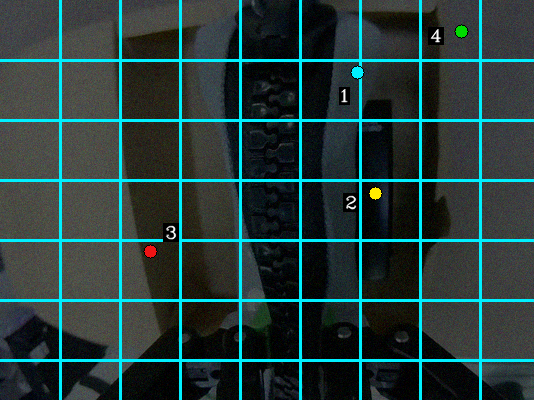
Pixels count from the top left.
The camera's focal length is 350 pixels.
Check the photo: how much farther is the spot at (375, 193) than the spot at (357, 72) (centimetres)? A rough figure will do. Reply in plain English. Around 11 centimeters, I think.
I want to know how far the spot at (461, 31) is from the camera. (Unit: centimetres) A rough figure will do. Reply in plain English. Approximately 20 centimeters.
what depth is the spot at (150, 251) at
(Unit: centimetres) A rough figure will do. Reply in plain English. Depth: 24 centimeters.
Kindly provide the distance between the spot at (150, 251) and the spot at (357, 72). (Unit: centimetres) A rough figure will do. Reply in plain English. Roughly 19 centimeters in a straight line.
